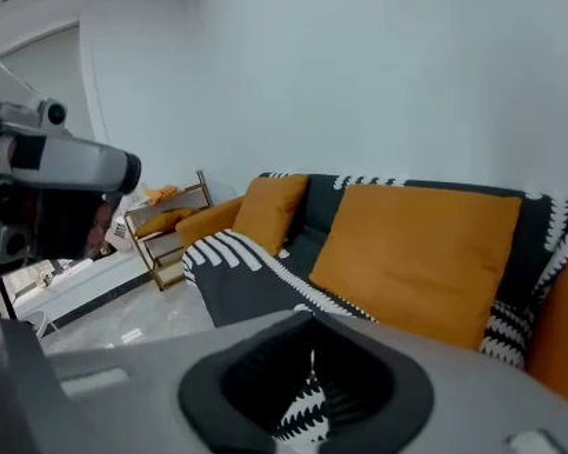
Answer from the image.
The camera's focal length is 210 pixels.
- I need to know if the point at (310, 97) is closer than 2000mm to the camera.
- yes
- Now find how far the blanket at pixel (237, 269) is from the point at (443, 286). [mm] Reply in plain English.
- Somewhere around 734mm.
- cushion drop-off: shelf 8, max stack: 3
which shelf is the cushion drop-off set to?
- it's set to shelf 8.
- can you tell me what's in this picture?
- a sofa with orange cushions and a black and white patterned throw sits against a pale wall, with a small metal-framed rack off to the left and blurry gripper parts in the foreground.
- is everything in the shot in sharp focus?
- no, the parts closest to the camera are blurry and the whole image looks a bit soft.
- Which one is closer up, the point at (126, 236) or the point at (319, 228)? Reply in plain English.
- Pretty sure it's the point at (319, 228).
- Where along the depth axis is the blanket at pixel (237, 269), counting from the camera (mm)? Reply in plain English.
- The blanket at pixel (237, 269) sits about 868mm away.
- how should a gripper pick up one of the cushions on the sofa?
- pinch it gently by a corner or edge and lift slowly, since it's soft and will squash.
